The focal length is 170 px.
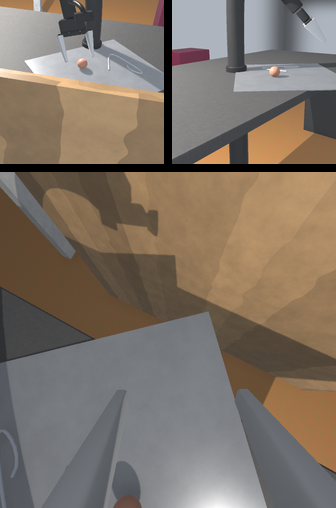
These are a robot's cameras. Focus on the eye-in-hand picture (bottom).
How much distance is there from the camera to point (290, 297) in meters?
0.450

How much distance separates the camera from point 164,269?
2.040 feet

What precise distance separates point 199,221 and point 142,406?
0.402 meters

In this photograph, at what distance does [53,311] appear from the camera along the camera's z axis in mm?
1276

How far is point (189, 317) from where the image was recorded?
28.0 centimetres

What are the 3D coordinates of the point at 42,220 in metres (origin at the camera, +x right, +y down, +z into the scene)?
(-0.787, -0.733, 1.091)

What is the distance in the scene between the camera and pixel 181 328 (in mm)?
276

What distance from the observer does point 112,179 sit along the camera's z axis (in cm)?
40.9

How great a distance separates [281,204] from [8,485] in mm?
612

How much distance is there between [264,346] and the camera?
770 millimetres

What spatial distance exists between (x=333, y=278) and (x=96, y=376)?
0.490 metres

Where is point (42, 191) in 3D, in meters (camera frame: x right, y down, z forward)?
(-0.414, -0.480, 0.582)

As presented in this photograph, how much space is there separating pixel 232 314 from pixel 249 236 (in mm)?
333

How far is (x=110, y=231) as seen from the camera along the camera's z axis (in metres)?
0.584

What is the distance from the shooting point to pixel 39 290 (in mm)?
1329

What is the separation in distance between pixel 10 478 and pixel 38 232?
1.875 metres

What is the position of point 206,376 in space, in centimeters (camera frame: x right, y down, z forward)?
(5.8, 5.7, 25.4)
